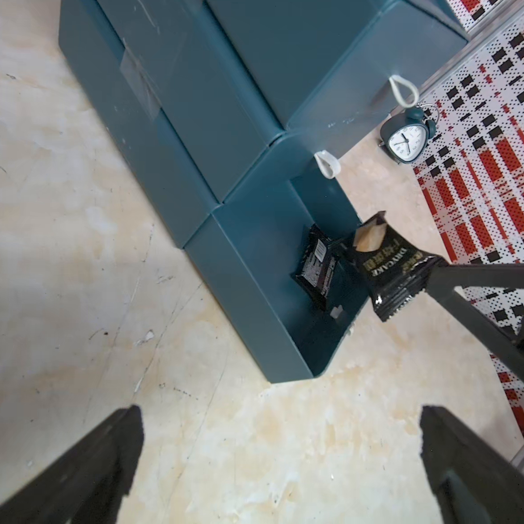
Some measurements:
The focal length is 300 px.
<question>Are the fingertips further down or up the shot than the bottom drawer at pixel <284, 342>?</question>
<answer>down</answer>
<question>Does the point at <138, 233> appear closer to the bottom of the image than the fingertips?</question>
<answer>no</answer>
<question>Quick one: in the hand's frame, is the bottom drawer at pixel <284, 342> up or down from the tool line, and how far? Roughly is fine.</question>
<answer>7 cm down</answer>
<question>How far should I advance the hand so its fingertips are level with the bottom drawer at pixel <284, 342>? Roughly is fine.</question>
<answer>12 cm</answer>
